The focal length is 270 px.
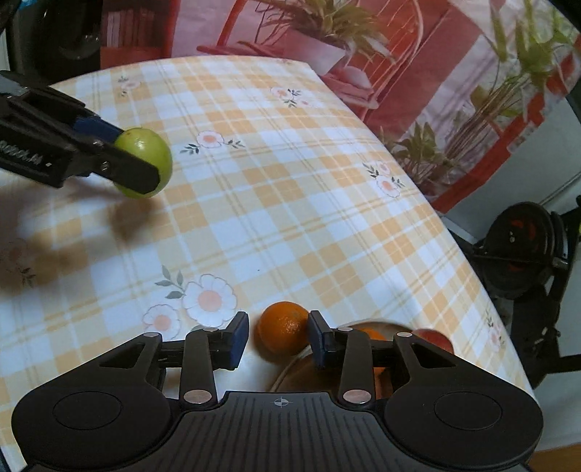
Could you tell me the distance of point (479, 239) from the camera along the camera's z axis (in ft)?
4.025

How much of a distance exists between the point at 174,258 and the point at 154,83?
0.273 m

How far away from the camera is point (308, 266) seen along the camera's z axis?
0.230 meters

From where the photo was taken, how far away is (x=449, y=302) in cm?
27.1

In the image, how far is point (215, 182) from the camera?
241mm

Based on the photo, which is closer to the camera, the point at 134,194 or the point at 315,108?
the point at 134,194

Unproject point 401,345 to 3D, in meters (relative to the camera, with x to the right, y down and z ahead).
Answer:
(0.040, 0.030, 0.080)

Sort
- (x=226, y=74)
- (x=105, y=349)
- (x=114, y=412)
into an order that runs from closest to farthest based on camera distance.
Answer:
1. (x=114, y=412)
2. (x=105, y=349)
3. (x=226, y=74)

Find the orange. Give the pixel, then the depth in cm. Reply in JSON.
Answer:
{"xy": [284, 327], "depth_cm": 14.5}

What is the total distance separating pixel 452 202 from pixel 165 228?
3.243 feet

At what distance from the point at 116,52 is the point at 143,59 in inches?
3.30

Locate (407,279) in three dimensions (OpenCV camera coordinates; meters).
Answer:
(0.136, 0.026, 0.263)

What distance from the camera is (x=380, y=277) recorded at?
0.825 feet

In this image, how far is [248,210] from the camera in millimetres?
238

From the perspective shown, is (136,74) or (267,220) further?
(136,74)

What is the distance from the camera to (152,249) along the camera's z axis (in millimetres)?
191

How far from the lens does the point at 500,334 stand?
0.284 metres

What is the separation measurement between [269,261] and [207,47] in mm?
564

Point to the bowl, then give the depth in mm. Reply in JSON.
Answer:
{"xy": [287, 370], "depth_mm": 148}
